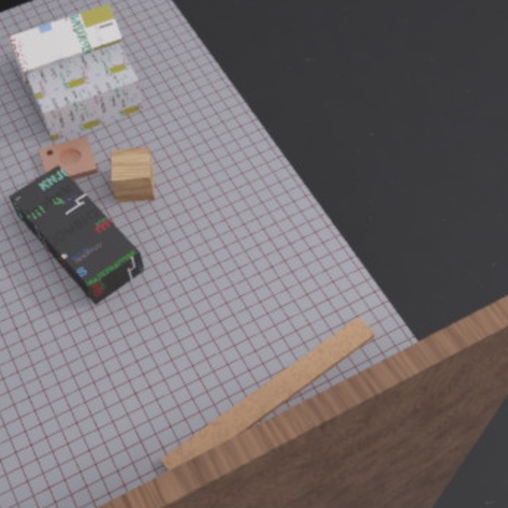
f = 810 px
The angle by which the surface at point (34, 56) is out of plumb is 56 deg.
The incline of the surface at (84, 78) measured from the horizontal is 0 deg.
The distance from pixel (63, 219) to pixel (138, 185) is 98 mm.
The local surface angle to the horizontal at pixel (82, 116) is 90 deg.
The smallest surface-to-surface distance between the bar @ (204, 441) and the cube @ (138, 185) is 276 mm.
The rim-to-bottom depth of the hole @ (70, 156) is 7 mm.
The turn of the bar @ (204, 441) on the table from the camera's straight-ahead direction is 53 deg.
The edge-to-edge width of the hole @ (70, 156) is 28 mm.
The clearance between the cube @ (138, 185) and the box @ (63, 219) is 32 mm.
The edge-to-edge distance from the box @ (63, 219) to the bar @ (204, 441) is 196 mm.
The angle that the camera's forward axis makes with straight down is 32 deg.
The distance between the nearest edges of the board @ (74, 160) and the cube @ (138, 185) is 23 mm.
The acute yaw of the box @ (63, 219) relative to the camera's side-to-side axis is 49 deg.
